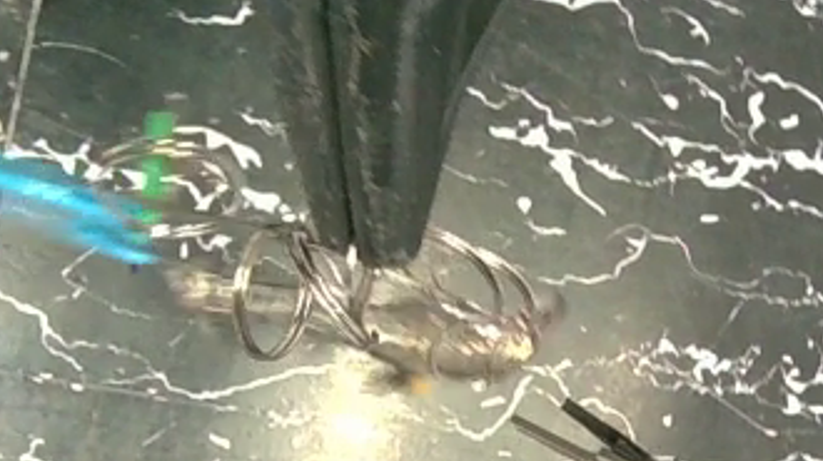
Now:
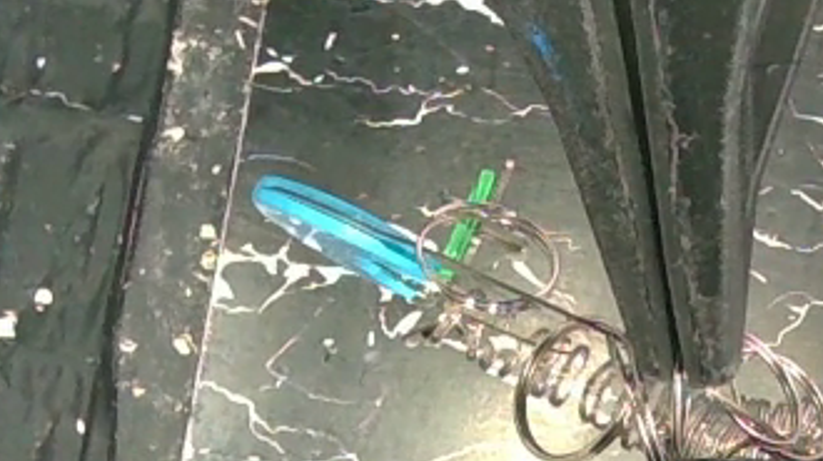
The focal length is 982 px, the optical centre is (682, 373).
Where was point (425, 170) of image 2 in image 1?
[247, 74]
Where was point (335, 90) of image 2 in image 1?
out of view
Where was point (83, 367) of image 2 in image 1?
out of view
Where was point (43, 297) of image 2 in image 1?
out of view
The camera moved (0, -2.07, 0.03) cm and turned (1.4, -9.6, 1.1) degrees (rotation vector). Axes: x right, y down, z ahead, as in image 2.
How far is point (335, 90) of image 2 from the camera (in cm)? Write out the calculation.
In image 1: out of view, so can't triangulate
Depth ≈ 40.4 cm
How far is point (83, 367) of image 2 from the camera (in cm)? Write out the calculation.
In image 1: out of view, so can't triangulate
Depth ≈ 38.7 cm
